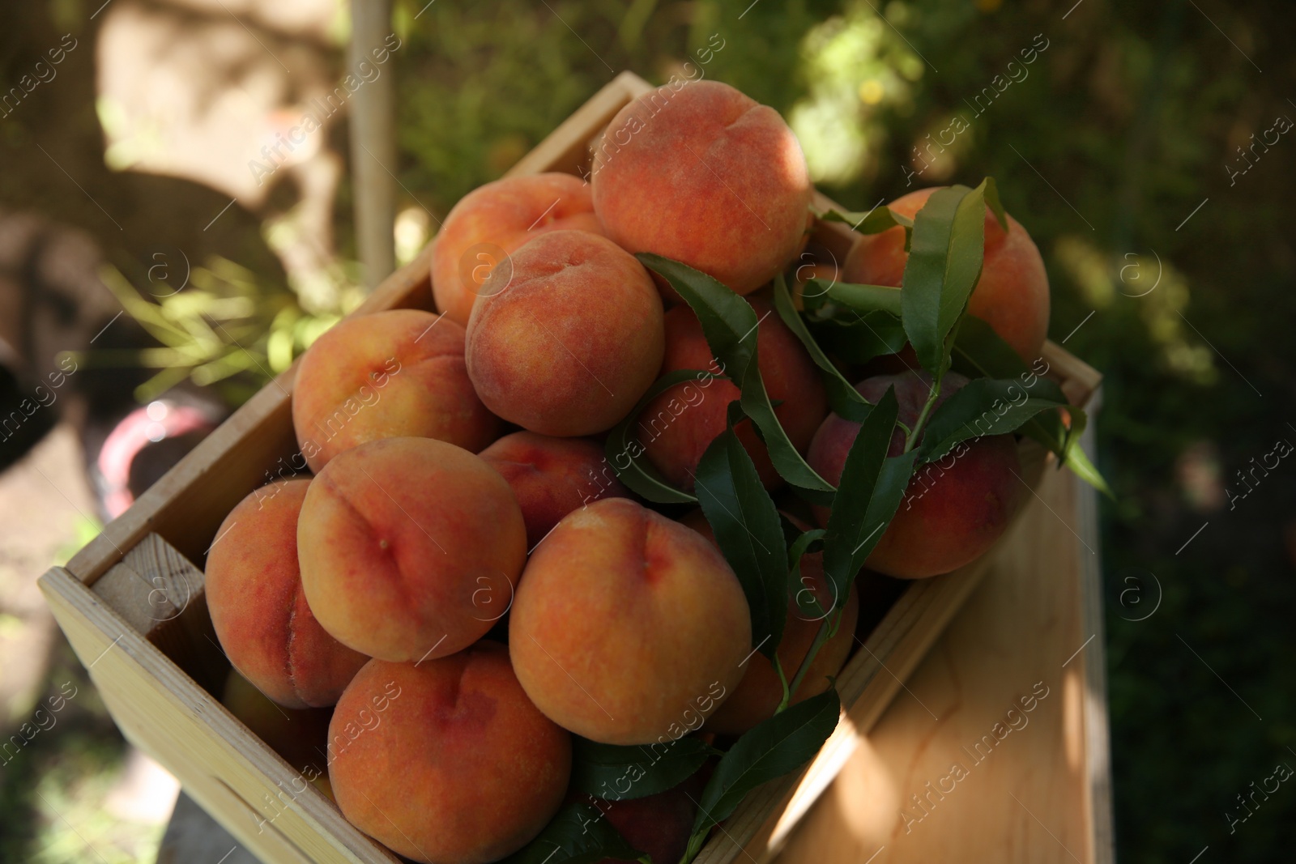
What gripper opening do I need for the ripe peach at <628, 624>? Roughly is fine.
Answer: 3 in.
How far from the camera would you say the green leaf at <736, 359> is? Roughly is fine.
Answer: 18 in.
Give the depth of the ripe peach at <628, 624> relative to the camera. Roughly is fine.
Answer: 16 in.
